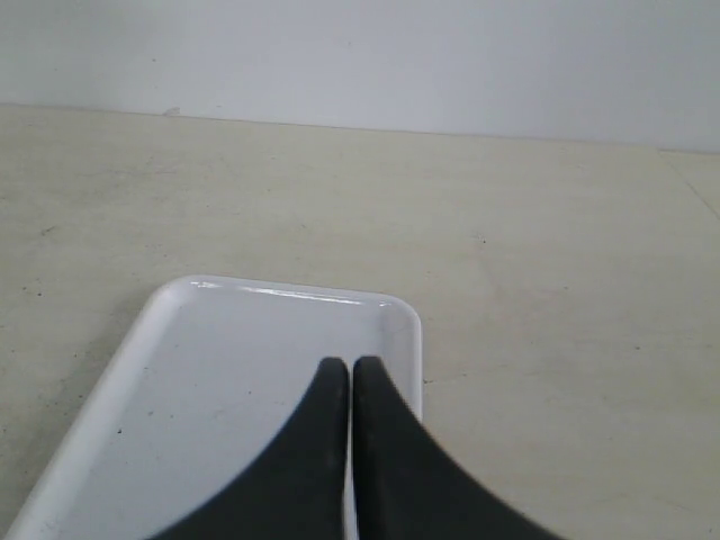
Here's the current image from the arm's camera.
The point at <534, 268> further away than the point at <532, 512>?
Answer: yes
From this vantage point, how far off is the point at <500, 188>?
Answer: 572 millimetres
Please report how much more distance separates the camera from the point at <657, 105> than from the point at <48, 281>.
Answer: 213 millimetres
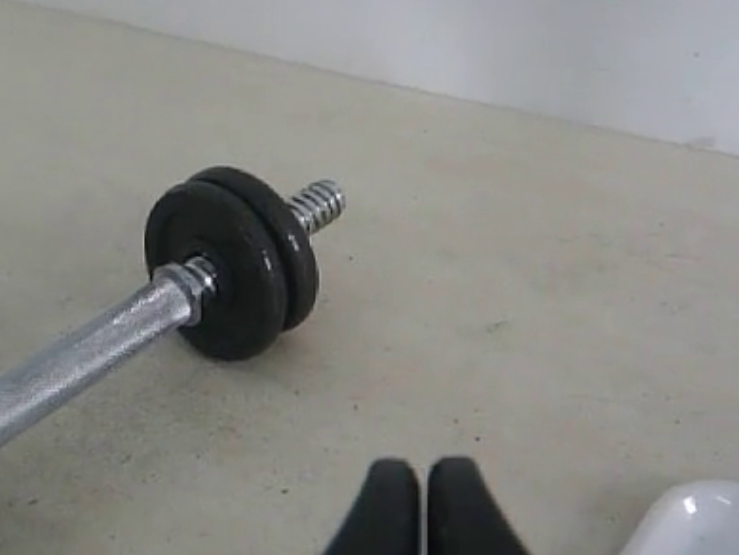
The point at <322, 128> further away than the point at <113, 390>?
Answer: yes
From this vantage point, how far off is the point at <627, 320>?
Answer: 488 millimetres
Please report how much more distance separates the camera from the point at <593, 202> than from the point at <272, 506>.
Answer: 192 millimetres
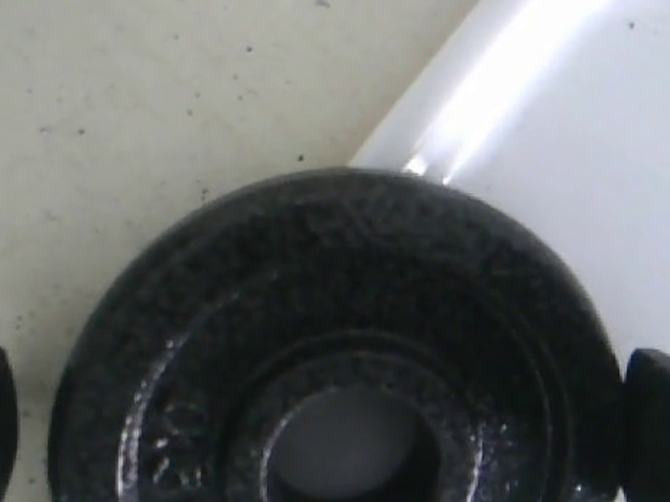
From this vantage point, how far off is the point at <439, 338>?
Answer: 109 millimetres
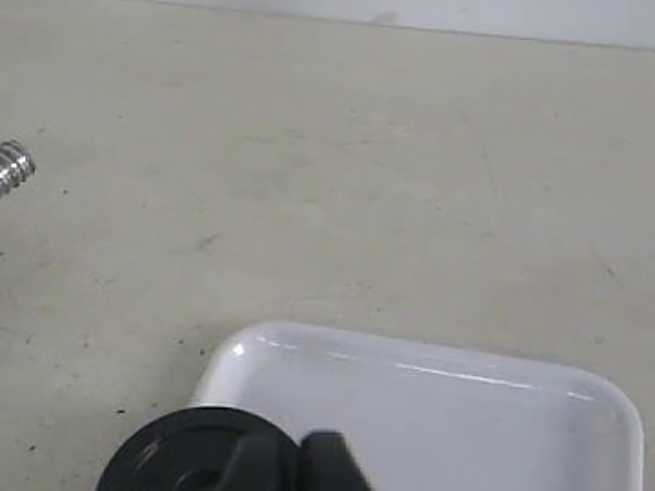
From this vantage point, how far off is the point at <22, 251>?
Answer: 508 millimetres
